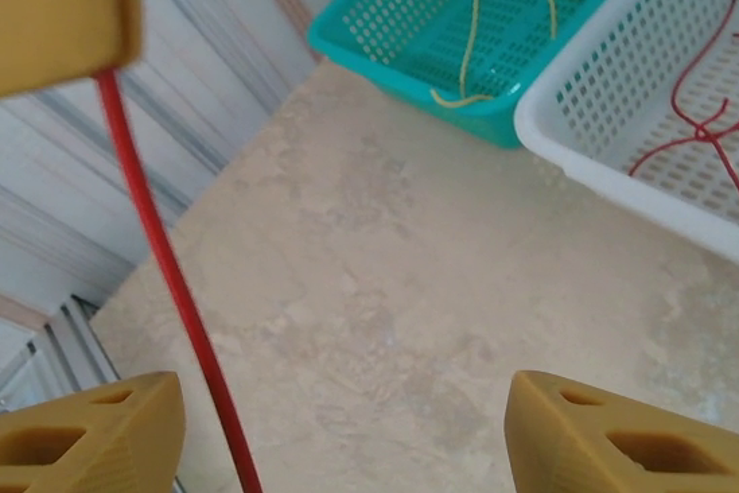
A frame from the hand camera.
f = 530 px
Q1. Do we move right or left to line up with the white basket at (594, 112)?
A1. Right.

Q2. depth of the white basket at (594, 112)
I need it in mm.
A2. 406 mm.

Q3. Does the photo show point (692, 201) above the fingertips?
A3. Yes.

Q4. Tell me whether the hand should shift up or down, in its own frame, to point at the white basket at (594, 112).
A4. Down.

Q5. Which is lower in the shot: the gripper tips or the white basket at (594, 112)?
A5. The gripper tips.

